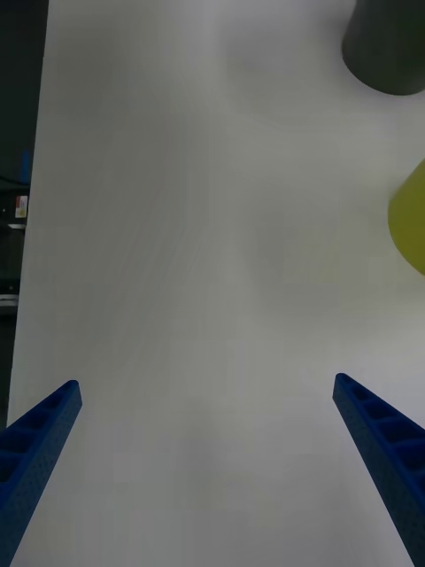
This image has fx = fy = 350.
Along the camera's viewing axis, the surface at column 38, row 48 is 1439 millimetres out.
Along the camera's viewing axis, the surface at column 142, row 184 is 404 millimetres out.
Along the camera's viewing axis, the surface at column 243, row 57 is 496 millimetres out.
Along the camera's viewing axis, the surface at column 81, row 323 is 342 millimetres out.
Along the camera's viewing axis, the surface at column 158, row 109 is 444 millimetres out.
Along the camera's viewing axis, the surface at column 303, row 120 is 475 millimetres out.
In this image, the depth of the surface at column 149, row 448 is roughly 315 millimetres.
